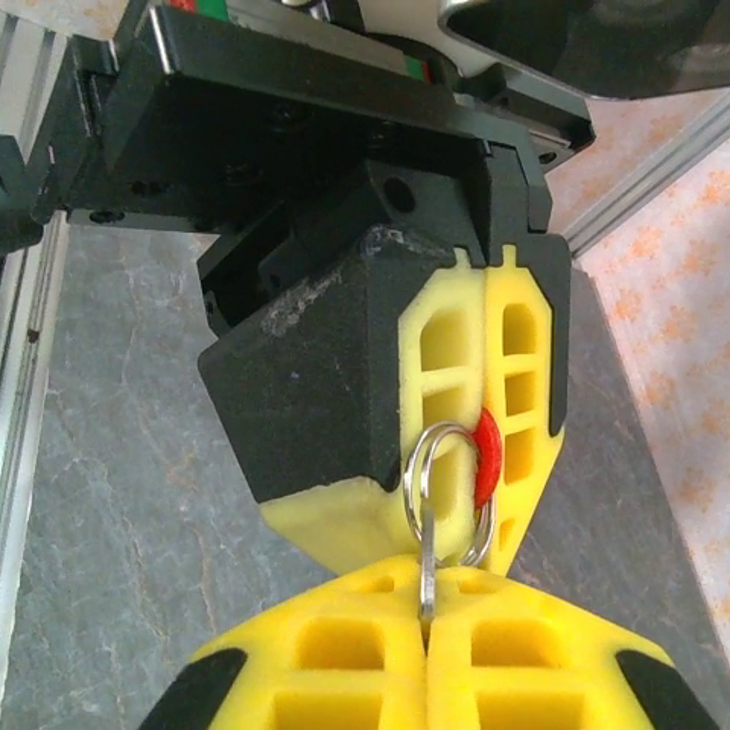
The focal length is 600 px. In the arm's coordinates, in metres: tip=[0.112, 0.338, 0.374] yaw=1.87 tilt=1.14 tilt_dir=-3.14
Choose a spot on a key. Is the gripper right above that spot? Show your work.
Key: at (426, 581)
Spot straight below the gripper: (89, 714)
Error right in the image ≈ -0.011 m, after correcting for the viewing angle (in raw pixels, the point is right of the landing spot)
Error up in the image ≈ -0.004 m
Image right, in the arm's axes = (cos(yaw), sin(yaw)) = (cos(1.87), sin(1.87)) = (-0.295, 0.956)
Image up, in the arm's axes = (-sin(yaw), cos(yaw)) = (-0.956, -0.295)
Move = error right × image right + error up × image up = -0.011 × (-0.295, 0.956) + (-0.004) × (-0.956, -0.295) = (0.007, -0.009) m
New position = tip + move = (0.112, 0.338) + (0.007, -0.009) = (0.119, 0.329) m
Length of the move = √(0.007² + (-0.009)²) = 0.011 m
Lined up (within 0.02 m)? 0.011 < 0.02, so yes
